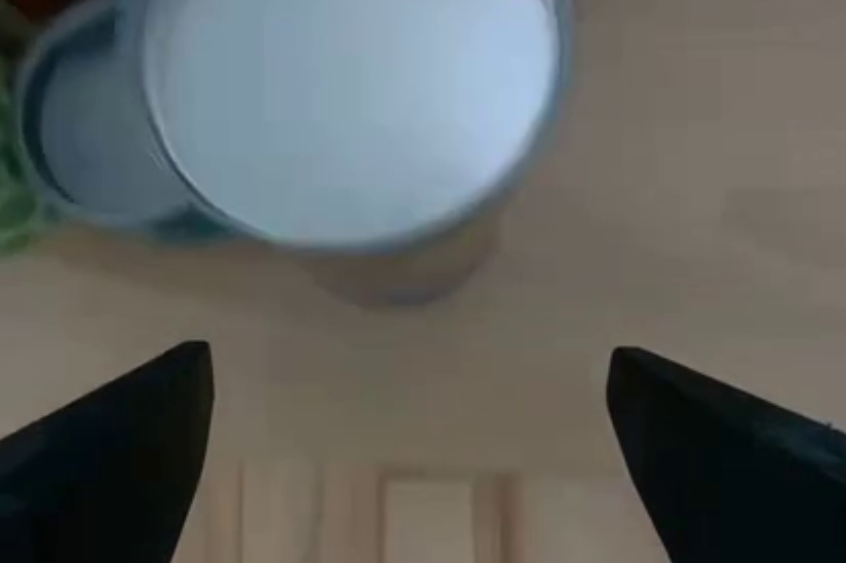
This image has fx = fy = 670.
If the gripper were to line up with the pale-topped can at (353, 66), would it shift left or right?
left
